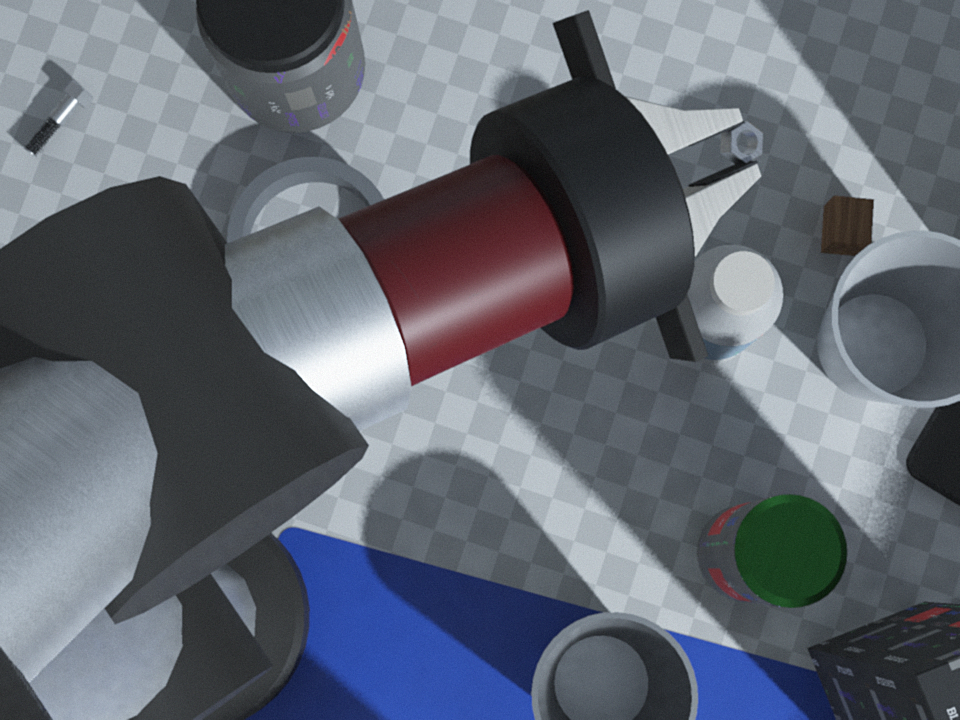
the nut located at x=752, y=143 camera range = 53 centimetres
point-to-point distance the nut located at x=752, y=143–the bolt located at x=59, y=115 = 48 centimetres
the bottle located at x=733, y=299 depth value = 74 centimetres
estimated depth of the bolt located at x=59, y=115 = 86 centimetres
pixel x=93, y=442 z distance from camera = 40 centimetres
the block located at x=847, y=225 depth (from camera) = 84 centimetres
